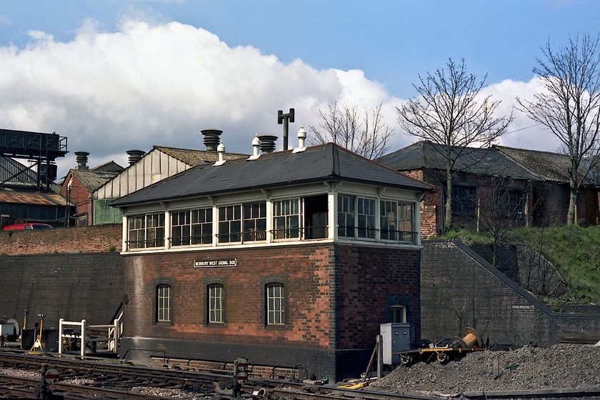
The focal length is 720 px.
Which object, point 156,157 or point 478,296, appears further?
point 156,157

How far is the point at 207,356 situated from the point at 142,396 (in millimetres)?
8434

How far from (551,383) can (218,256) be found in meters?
11.9

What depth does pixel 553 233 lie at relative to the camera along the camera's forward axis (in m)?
33.4

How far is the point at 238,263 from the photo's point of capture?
2383 cm

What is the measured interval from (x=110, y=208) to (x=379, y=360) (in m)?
33.3

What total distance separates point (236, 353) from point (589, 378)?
1118cm

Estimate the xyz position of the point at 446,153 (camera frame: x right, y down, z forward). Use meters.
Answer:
(7.51, -2.36, 36.91)

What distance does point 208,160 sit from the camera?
46.9 metres

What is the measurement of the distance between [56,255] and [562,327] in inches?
1065

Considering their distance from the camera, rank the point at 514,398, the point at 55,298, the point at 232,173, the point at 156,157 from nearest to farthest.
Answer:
the point at 514,398
the point at 232,173
the point at 55,298
the point at 156,157

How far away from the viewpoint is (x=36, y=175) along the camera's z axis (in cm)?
6644

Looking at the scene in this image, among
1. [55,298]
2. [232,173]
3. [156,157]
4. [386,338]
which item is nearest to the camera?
[386,338]

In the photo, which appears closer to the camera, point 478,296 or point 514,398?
point 514,398

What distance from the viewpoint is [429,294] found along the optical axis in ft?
90.8

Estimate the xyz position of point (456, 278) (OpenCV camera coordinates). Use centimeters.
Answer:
(583, 291, 2684)

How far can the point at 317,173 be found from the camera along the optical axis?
21.8m

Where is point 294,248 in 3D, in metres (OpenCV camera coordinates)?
(-0.16, 1.48, 22.20)

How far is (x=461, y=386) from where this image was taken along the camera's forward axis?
18047 millimetres

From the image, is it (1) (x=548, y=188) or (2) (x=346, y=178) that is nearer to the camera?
(2) (x=346, y=178)

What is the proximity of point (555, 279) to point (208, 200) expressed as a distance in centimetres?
1463

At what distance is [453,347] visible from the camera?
773 inches

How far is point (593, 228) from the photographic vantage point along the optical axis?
115 feet
